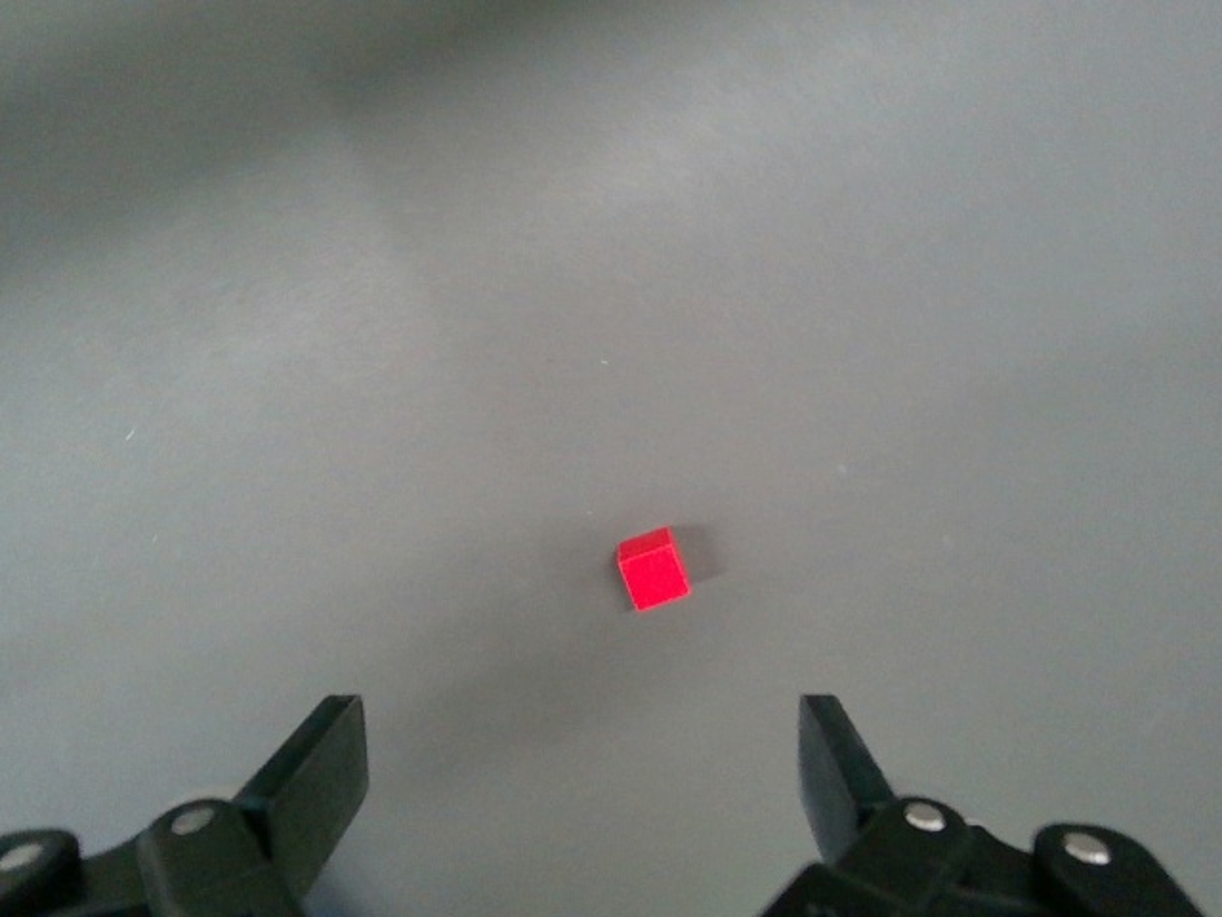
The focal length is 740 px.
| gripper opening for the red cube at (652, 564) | 1.5 inches |
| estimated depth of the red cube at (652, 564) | 18.2 inches |
